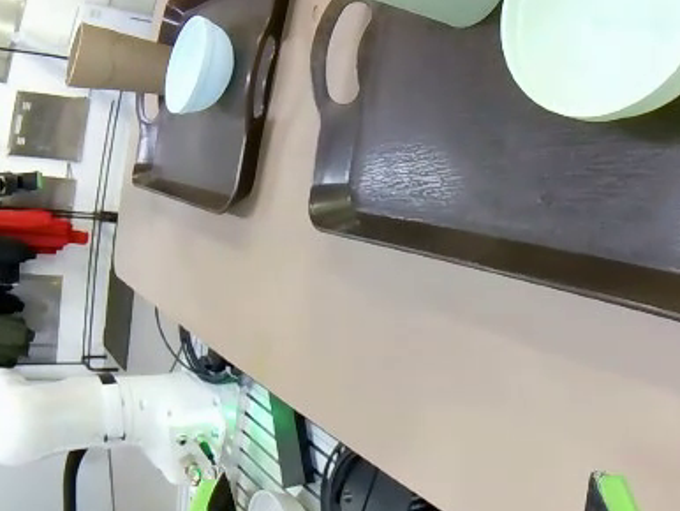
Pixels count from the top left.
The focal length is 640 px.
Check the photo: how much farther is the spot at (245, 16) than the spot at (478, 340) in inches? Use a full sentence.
Along the viewing axis, the spot at (245, 16) lies beyond the spot at (478, 340) by 12.4 inches.
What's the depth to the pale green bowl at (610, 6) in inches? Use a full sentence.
The z-distance from the camera to the pale green bowl at (610, 6) is 10.4 inches.
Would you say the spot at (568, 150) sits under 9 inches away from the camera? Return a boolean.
False
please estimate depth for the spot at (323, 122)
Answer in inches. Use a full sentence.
The estimated depth of the spot at (323, 122) from the camera is 19.6 inches.
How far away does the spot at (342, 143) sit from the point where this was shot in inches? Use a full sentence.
The z-distance from the camera to the spot at (342, 143) is 19.5 inches.
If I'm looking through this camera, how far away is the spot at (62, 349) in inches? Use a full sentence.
The range from the camera to the spot at (62, 349) is 160.1 inches.
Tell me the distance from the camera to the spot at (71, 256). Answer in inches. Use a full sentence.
From where the picture was taken, the spot at (71, 256) is about 158.6 inches away.
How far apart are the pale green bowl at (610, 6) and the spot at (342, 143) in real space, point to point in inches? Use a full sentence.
The segment joining the pale green bowl at (610, 6) and the spot at (342, 143) has a length of 10.4 inches.
